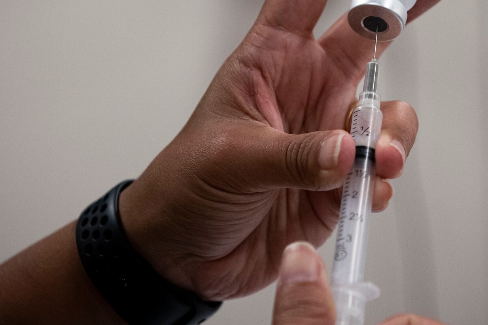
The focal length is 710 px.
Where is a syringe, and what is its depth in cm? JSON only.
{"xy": [357, 216], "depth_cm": 23.7}
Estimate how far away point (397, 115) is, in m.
0.265
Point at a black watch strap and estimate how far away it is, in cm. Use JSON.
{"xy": [133, 277], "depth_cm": 26.8}
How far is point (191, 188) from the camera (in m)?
0.256
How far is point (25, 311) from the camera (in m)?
0.271
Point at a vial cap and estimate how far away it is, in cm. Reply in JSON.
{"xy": [377, 15], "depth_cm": 24.3}
